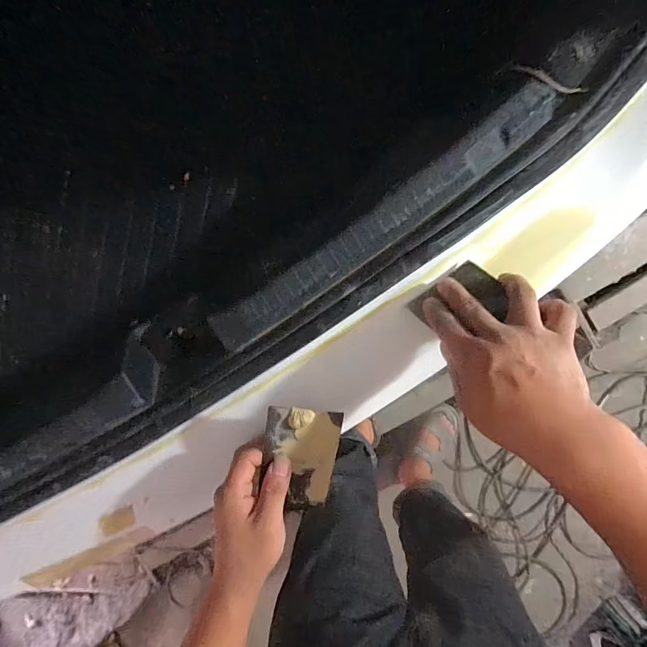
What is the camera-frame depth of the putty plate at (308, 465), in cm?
36.0
